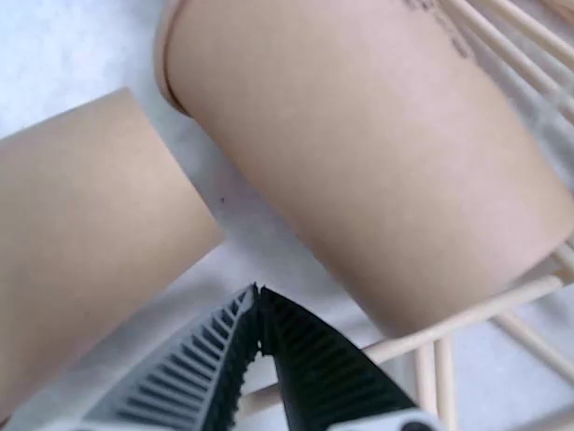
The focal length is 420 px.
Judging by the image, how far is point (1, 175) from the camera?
0.091 metres

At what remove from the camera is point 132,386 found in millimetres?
82

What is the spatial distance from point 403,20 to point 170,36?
0.048 m

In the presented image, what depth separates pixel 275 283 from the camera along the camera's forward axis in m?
0.135

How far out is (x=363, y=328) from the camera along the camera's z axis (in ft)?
0.427

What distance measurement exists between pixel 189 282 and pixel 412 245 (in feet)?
0.272

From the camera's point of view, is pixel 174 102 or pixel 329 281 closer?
pixel 174 102

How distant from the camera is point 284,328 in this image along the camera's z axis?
0.350 feet

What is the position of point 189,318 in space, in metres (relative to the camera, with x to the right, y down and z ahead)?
(-0.032, 0.033, 0.137)

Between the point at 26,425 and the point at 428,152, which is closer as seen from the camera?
the point at 428,152

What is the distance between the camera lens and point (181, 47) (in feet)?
0.292

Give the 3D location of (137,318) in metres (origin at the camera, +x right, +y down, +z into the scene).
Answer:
(-0.049, 0.034, 0.138)

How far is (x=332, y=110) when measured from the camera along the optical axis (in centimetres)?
8.0

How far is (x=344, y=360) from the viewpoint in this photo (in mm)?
92

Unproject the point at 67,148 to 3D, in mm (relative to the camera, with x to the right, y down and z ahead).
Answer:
(-49, -15, 94)

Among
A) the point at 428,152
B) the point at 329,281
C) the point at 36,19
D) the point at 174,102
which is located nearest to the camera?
the point at 428,152

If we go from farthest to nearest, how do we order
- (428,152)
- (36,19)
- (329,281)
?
(36,19) > (329,281) > (428,152)

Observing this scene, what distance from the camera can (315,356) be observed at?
0.313 ft

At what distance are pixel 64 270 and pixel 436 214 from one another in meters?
0.077

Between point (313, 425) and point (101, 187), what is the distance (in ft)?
0.216
